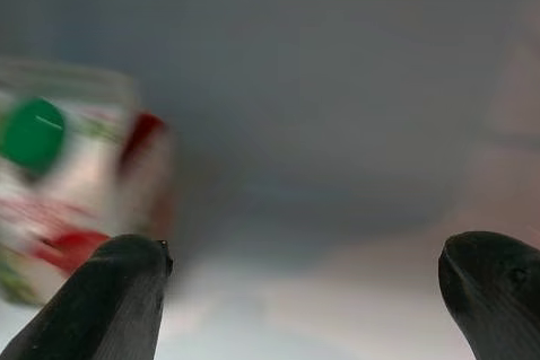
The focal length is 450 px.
- Confirm or deny: the green cap @ 33,132 is wider than 40mm. Answer yes or no.
= no
